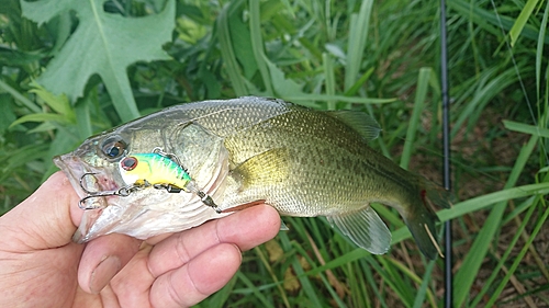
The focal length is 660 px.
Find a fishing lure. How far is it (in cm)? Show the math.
Position in the image: (147, 177)
Opposite edges: (80, 182), (190, 175)
Apparent span = sqrt((190 - 80)**2 + (182 - 175)**2) = 110 px
Physical span ~ 4.6 cm
Depth = focal length * physical span / apparent span = 660 * 4.6 / 110 = 27.6 cm
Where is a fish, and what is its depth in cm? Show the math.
Position in the image: (248, 172)
Opposite edges: (54, 162), (449, 192)
Apparent span = sqrt((449 - 54)**2 + (192 - 162)**2) = 396 px
Physical span ~ 17.5 cm
Depth = focal length * physical span / apparent span = 660 * 17.5 / 396 = 29.2 cm
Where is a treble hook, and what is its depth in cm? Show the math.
Position in the image: (108, 193)
Opposite edges: (78, 202), (149, 184)
Apparent span = sqrt((149 - 78)**2 + (202 - 184)**2) = 73 px
Physical span ~ 3.0 cm
Depth = focal length * physical span / apparent span = 660 * 3.0 / 73 = 27.1 cm
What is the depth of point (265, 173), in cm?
29.1
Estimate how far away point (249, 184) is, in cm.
29.0
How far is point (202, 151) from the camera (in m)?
0.288
